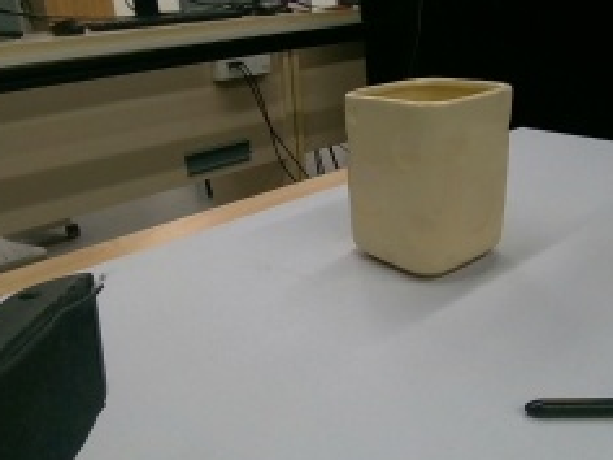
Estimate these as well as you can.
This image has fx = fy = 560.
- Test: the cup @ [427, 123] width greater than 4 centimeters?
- Yes
